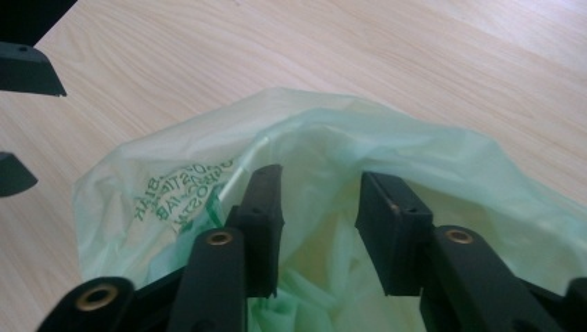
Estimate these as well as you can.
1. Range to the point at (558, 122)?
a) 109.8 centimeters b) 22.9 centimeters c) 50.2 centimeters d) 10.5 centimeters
b
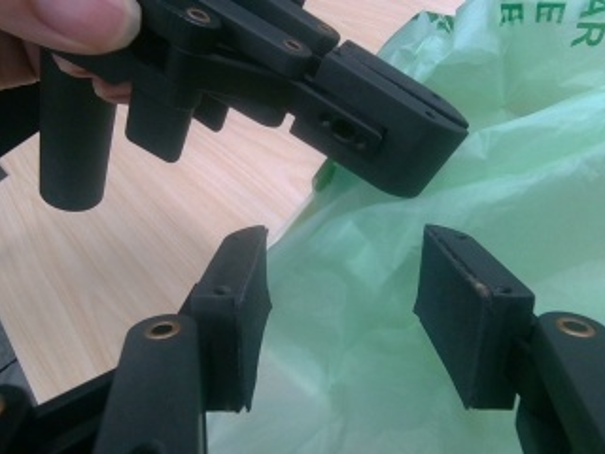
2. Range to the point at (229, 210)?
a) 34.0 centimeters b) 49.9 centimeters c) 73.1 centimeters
a
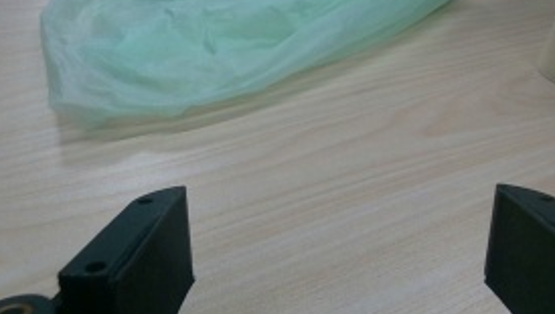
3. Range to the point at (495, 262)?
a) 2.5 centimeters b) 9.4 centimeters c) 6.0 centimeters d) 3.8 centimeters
b
